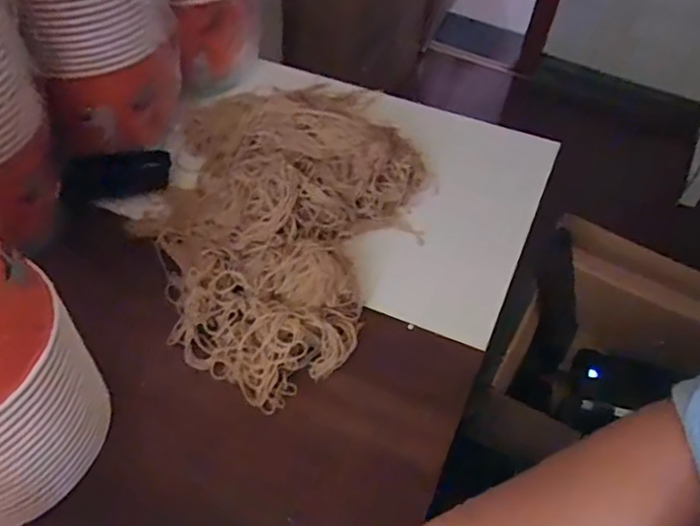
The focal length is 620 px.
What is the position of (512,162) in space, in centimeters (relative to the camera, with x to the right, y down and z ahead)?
(22.4, -13.8, 85.2)

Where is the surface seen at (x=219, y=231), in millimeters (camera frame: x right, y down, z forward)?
(-128, -31, 609)

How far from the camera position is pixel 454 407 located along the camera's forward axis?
1.779 feet

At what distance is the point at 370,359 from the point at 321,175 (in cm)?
20.1

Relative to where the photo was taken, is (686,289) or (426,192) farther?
(686,289)

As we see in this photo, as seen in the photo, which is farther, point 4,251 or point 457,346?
point 457,346

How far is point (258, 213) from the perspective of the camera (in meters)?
0.599

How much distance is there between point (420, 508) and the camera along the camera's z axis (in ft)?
1.600

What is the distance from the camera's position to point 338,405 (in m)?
0.531

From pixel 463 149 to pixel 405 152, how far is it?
17.8 cm

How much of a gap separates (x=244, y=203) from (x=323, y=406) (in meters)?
0.211

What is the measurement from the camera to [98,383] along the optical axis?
0.502m

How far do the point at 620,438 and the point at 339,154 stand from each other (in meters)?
0.391

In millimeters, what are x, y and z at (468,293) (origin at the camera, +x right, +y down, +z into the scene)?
(133, 34, 693)

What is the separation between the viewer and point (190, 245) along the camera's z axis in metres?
0.615

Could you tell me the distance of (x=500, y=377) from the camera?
0.615m

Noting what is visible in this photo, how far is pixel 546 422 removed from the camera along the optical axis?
607 mm

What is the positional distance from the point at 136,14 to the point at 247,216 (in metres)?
0.215

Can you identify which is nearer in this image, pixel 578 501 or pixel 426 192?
pixel 578 501

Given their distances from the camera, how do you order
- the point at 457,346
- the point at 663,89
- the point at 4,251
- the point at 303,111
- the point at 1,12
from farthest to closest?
the point at 663,89 → the point at 303,111 → the point at 457,346 → the point at 1,12 → the point at 4,251

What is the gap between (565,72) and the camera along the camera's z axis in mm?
2133

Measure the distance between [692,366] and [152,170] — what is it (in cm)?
67.6

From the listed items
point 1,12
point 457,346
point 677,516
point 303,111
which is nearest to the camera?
point 677,516
